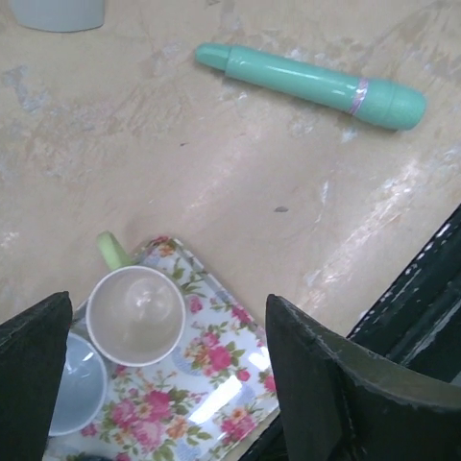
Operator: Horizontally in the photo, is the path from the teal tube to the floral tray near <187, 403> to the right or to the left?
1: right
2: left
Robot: 2: left
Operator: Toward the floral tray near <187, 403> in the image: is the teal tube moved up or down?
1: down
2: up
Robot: 1: down
